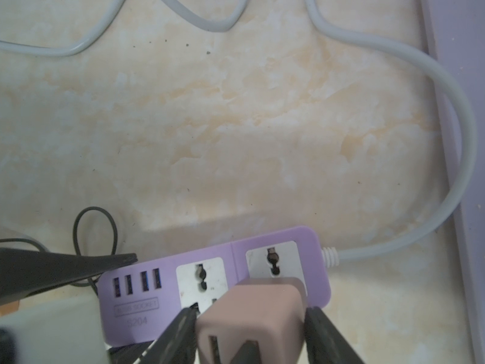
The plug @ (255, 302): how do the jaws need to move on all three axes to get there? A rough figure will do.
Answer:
Right 0 centimeters; up 1 centimeter; back 1 centimeter.
